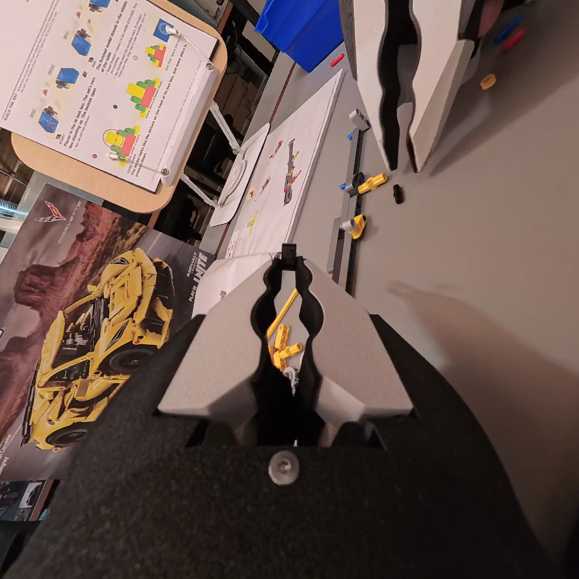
How far does the camera sit from the spot at (535,477)? Answer in mm. Just the number. Answer: 94
I want the depth gap: how far behind the spot at (153,369) is the spot at (17,44)? Answer in mm. Just the number. Answer: 310
how far away is the spot at (535,477) from the spot at (541,525)
Answer in mm. Just the number. Answer: 15
Work out how much farther the spot at (323,238) lies from the camera than the spot at (541,525) does. Answer in mm. Just the number. Answer: 160
What's the range from the camera to the spot at (132,141)? Answer in mm. Just the number. Answer: 412
